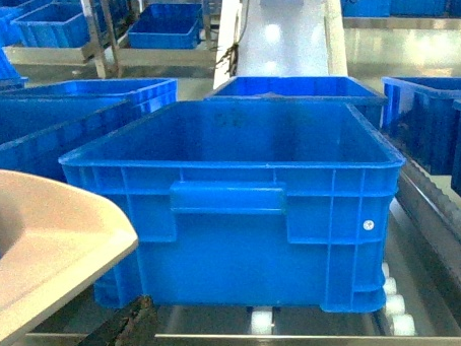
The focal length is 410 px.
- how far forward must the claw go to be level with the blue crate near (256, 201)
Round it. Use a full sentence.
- Measured along the approach axis, the fingertips are short of the blue crate near (256, 201) by 24 centimetres.
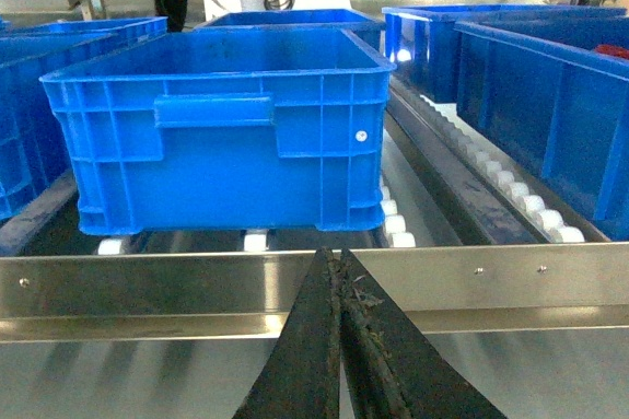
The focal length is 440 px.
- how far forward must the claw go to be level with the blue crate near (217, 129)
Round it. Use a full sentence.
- Measured along the approach axis, the fingertips are short of the blue crate near (217, 129) by 28 centimetres.
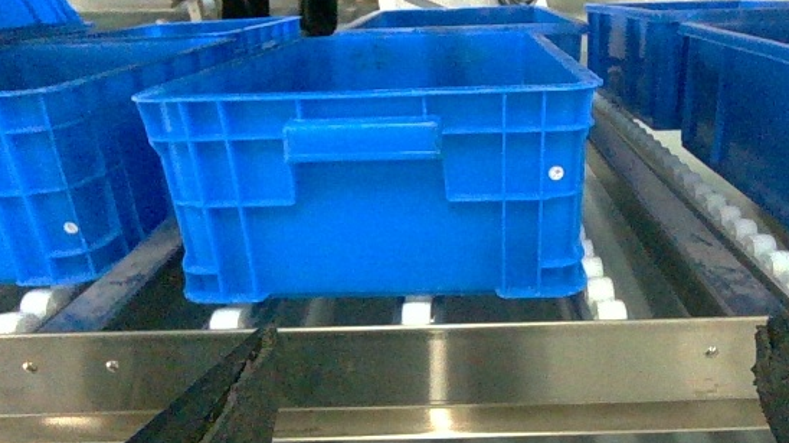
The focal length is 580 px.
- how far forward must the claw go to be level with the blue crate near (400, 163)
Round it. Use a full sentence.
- Measured along the approach axis, the fingertips are short of the blue crate near (400, 163) by 28 centimetres.
